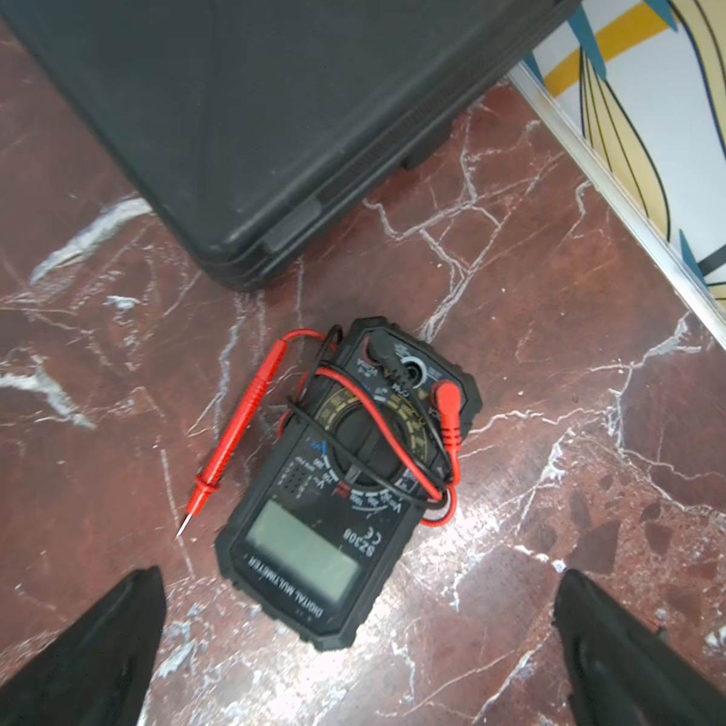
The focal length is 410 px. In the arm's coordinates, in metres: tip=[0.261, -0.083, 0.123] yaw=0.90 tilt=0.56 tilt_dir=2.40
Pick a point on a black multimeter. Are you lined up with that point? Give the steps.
Black multimeter: at (312, 540)
Going straight down, the gripper lands at: (348, 511)
Error right in the picture ≈ -0.013 m
Error up in the picture ≈ -0.011 m
Picture right, in the arm's axes = (cos(yaw), sin(yaw)) = (cos(0.90), sin(0.90)) = (0.622, 0.783)
Picture up, in the arm's axes = (-sin(yaw), cos(yaw)) = (-0.783, 0.622)
Move = error right × picture right + error up × picture up = -0.013 × (0.622, 0.783) + (-0.011) × (-0.783, 0.622) = (0.001, -0.017) m
New position = tip + move = (0.261, -0.083) + (0.001, -0.017) = (0.262, -0.100) m
Length of the move = √(0.001² + (-0.017)²) = 0.017 m
Lined up (within 0.02 m)? 0.017 < 0.02, so yes
